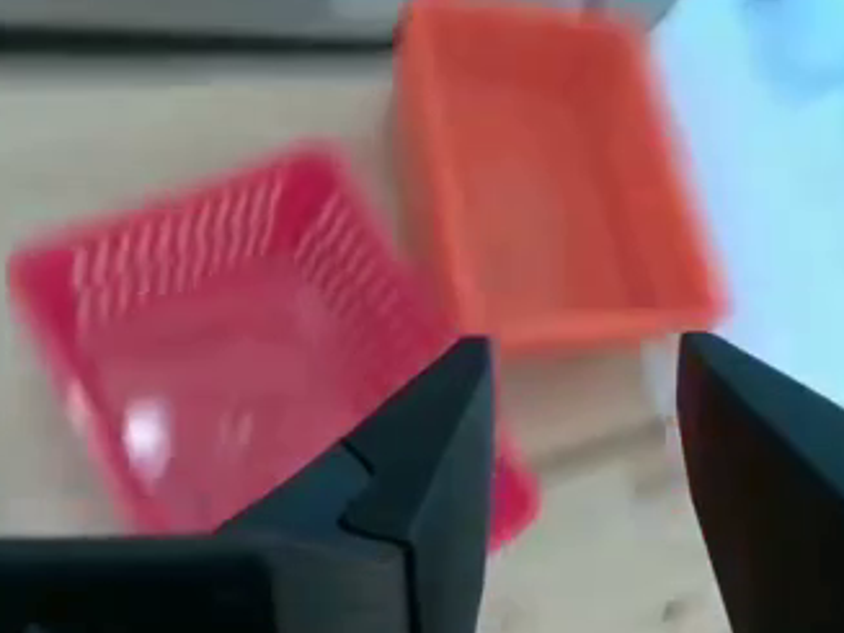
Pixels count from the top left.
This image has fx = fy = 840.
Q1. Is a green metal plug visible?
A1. Nope

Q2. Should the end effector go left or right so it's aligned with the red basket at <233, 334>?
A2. Left

